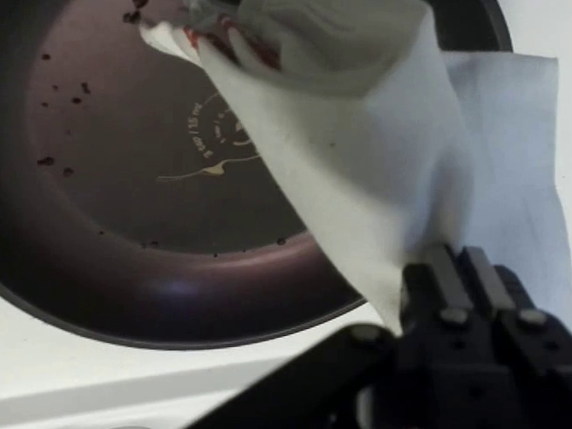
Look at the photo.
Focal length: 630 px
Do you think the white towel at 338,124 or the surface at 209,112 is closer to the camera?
the white towel at 338,124

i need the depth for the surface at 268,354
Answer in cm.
approximately 56.5 cm

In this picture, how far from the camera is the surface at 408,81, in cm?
approximately 15.2 cm

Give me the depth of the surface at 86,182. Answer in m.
approximately 0.392 m

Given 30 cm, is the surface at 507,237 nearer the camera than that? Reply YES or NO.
YES

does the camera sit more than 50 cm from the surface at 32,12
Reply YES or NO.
NO

